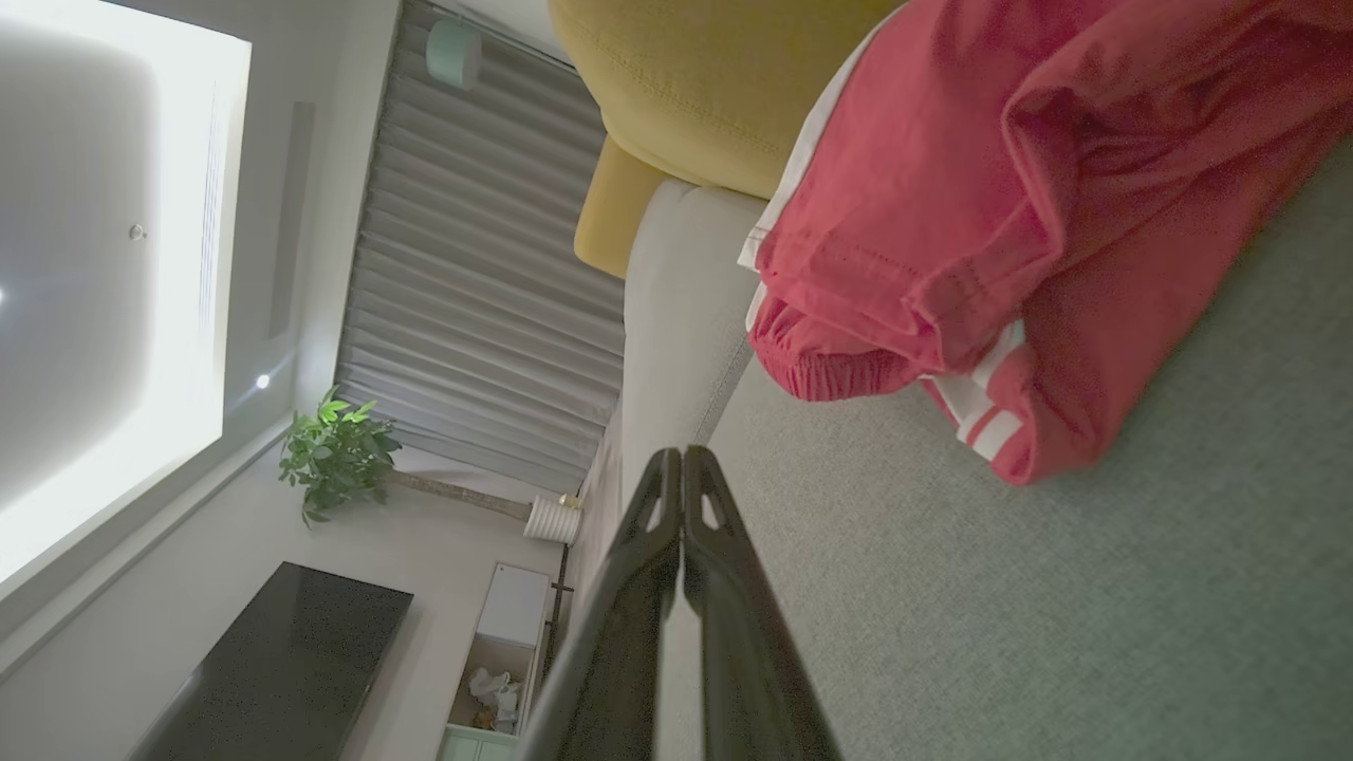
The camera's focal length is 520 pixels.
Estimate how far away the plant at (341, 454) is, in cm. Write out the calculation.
Actual size ≈ 71.7 cm
Opposite edges: (290, 485), (391, 425)
Apparent size = √((391 - 290)² + (485 - 425)²) = 117 px
Depth = focal length × actual size / apparent size = 520 × 71.7 / 117 = 318.7 cm
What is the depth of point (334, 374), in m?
3.92
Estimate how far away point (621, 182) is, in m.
2.67
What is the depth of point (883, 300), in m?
0.16
